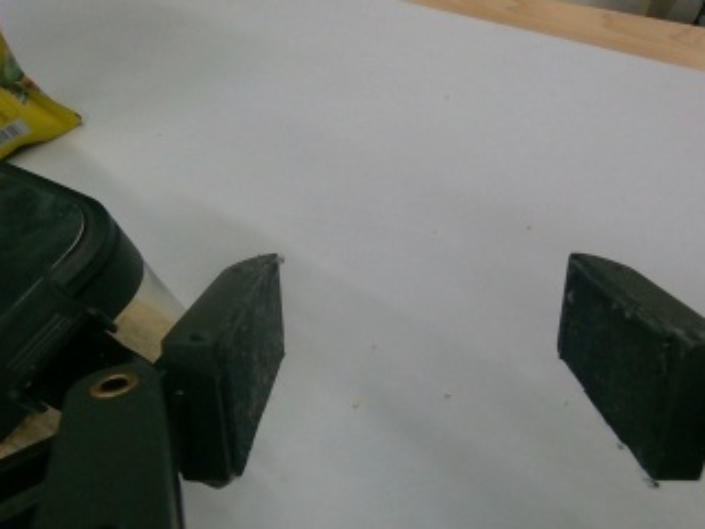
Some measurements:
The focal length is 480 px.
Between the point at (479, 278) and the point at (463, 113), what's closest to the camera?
point at (479, 278)
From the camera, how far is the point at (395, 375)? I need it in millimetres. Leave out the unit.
183
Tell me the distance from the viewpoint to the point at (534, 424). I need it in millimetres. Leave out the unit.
163
